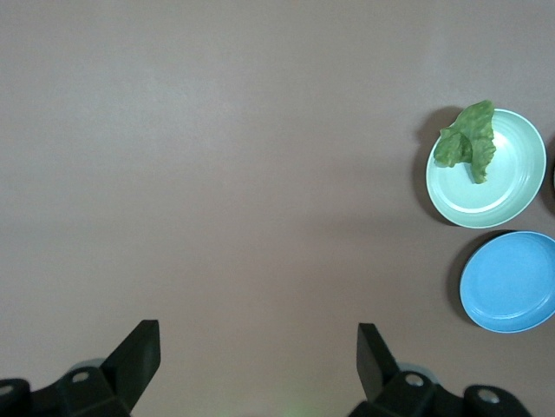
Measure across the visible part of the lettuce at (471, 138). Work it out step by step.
Real size ≈ 9.4 cm
Opposite edges: (442, 129), (495, 145)
Size in the image = √((495 − 442)² + (145 − 129)²) = 55 px
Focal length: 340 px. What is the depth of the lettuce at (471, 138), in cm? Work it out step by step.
Depth = focal length × real size ÷ size in the image = 340 × 9.4 ÷ 55 = 58.1 cm
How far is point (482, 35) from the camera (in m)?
0.54
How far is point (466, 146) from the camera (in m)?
0.56
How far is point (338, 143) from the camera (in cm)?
57.1
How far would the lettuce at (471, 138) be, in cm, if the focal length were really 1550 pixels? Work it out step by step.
Depth = focal length × real size ÷ size in the image = 1550 × 9.4 ÷ 55 = 264.9 cm
